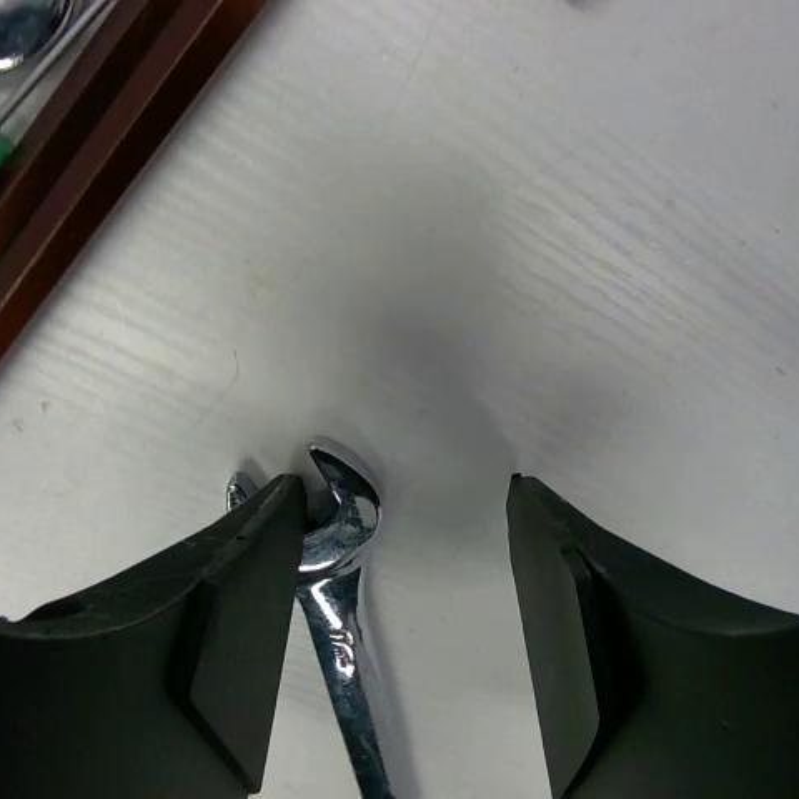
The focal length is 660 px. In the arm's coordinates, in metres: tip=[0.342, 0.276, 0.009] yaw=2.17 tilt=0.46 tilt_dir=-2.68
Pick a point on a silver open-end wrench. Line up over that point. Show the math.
Silver open-end wrench: pixel (342, 513)
Spot straight below the gripper: (403, 484)
Error right in the image ≈ -0.014 m
Error up in the image ≈ -0.004 m
Image right, in the arm's axes = (cos(yaw), sin(yaw)) = (cos(2.17), sin(2.17)) = (-0.564, 0.826)
Image up, in the arm's axes = (-sin(yaw), cos(yaw)) = (-0.826, -0.564)
Move = error right × image right + error up × image up = -0.014 × (-0.564, 0.826) + (-0.004) × (-0.826, -0.564) = (0.011, -0.009) m
Target = tip + move = (0.342, 0.276) + (0.011, -0.009) = (0.353, 0.267) m
Distance to move = √(0.011² + (-0.009)²) = 0.014 m
Lined up before the move (within 0.02 m)? 0.014 < 0.02, so yes
